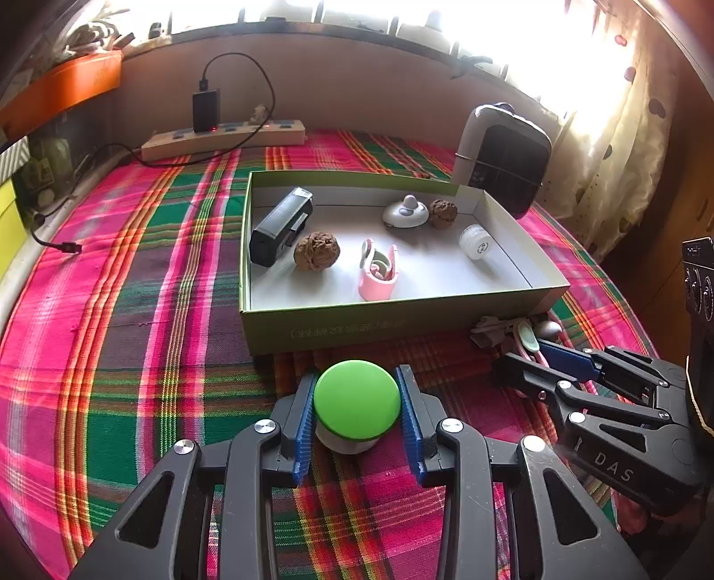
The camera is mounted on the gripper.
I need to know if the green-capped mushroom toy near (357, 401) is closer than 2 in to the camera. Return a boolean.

false

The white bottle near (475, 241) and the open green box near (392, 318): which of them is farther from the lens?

the white bottle

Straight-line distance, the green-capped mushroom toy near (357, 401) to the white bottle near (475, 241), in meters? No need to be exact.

0.17 m

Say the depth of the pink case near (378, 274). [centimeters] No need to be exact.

17 cm

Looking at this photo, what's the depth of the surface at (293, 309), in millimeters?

111 mm

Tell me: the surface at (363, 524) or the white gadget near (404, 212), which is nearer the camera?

the surface at (363, 524)

